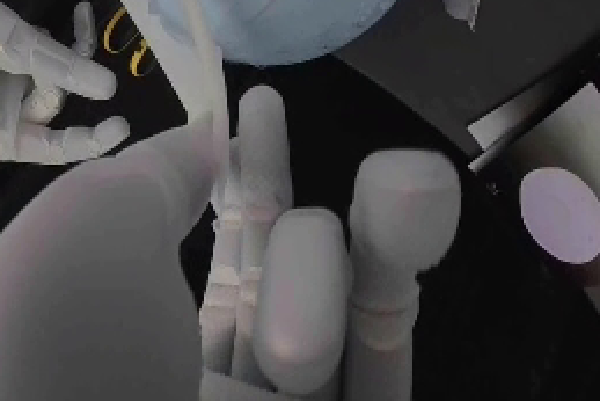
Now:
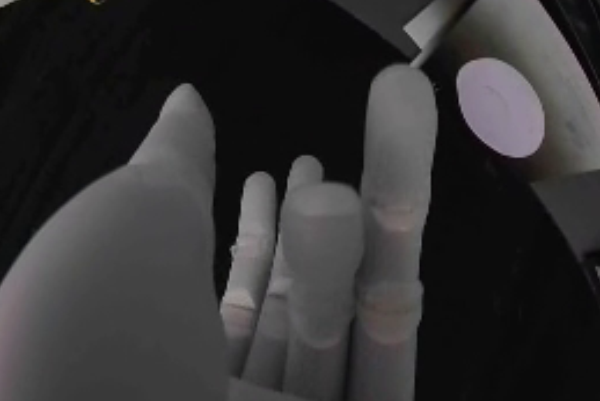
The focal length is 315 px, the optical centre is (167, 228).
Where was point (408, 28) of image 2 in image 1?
[472, 128]
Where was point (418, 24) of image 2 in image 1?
[483, 125]
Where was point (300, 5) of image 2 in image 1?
[355, 95]
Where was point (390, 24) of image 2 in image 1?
[453, 122]
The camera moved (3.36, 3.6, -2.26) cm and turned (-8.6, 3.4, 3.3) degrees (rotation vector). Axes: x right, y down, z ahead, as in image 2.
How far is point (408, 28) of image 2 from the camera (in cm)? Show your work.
Same point in image 1: (472, 128)
Lens distortion: too large to triangulate
Depth: about 23.7 cm
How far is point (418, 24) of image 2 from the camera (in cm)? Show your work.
Same point in image 1: (483, 125)
Lens distortion: too large to triangulate
Depth: about 22.2 cm
